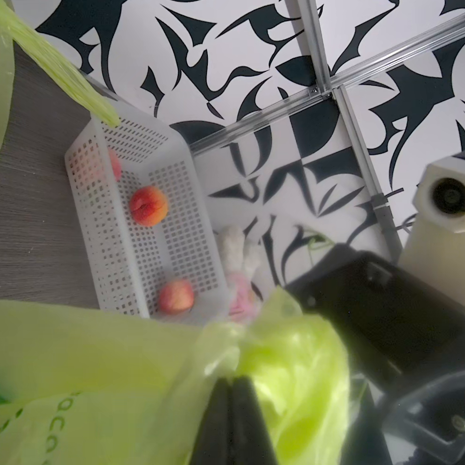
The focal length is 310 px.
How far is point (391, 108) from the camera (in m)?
0.806
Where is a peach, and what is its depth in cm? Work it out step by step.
Position in the image: (147, 201)
Opposite edges: (134, 220), (162, 192)
Size in pixels = √((162 - 134)² + (220 - 192)²) = 40 px
Physical size ≈ 6.8 cm
Depth = focal length · physical size / size in pixels = 310 · 6.8 / 40 = 52.7 cm
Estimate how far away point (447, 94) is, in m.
0.762
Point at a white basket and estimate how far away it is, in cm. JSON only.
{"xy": [147, 149], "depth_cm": 59.8}
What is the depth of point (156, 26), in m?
0.569
